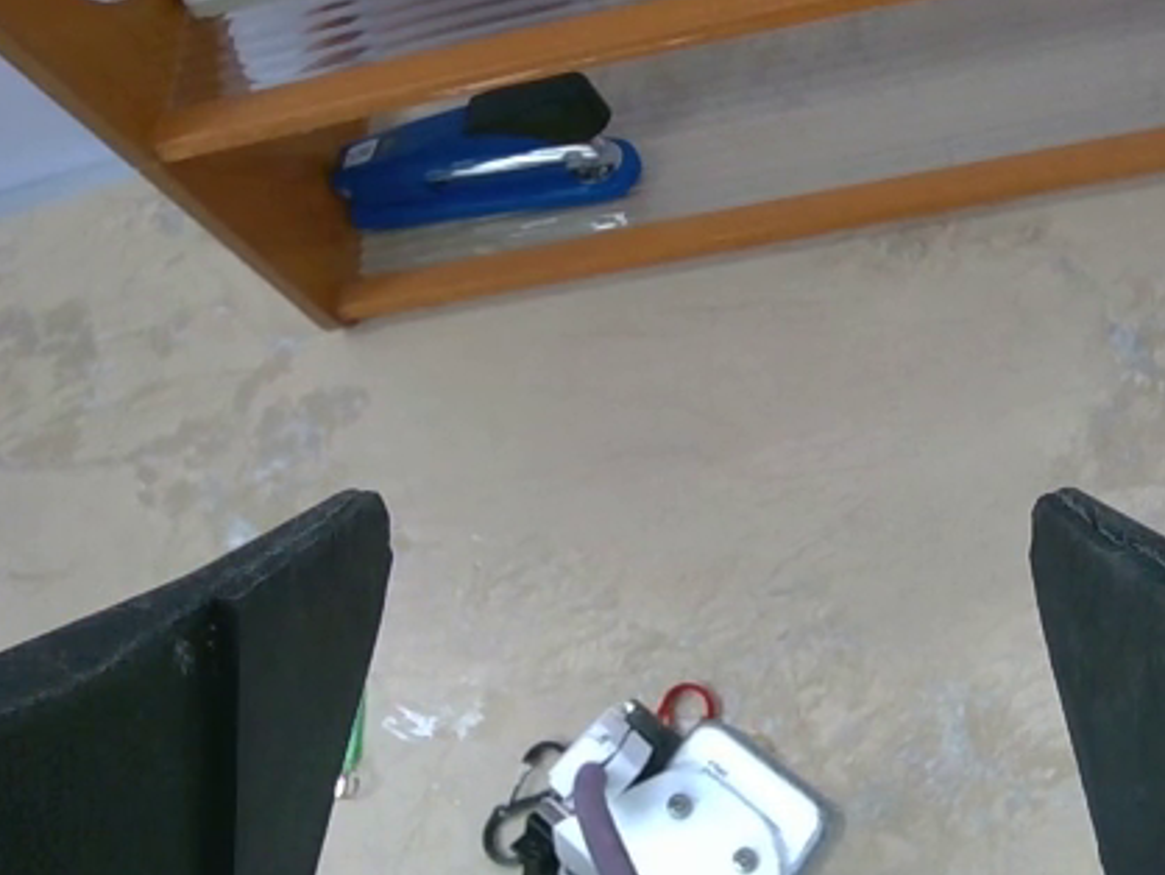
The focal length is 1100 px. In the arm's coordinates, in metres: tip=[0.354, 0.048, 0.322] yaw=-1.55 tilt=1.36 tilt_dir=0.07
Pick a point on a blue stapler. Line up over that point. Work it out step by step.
Blue stapler: pixel (519, 149)
Where the gripper would land: (890, 787)
Offset right in the picture: about -0.149 m
Offset up in the picture: about 0.283 m
Picture right, in the arm's axes = (cos(yaw), sin(yaw)) = (cos(-1.55), sin(-1.55)) = (0.021, -1.000)
Picture up, in the arm's axes = (-sin(yaw), cos(yaw)) = (1.000, 0.021)
Move = offset right * picture right + offset up * picture up = -0.149 * (0.021, -1.000) + 0.283 * (1.000, 0.021) = (0.280, 0.155) m
New position = tip + move = (0.354, 0.048) + (0.280, 0.155) = (0.634, 0.203) m
Distance to move = sqrt(0.280^2 + 0.155^2) = 0.320 m
Lined up before the move (within 0.02 m)? 0.320 >= 0.02, so no
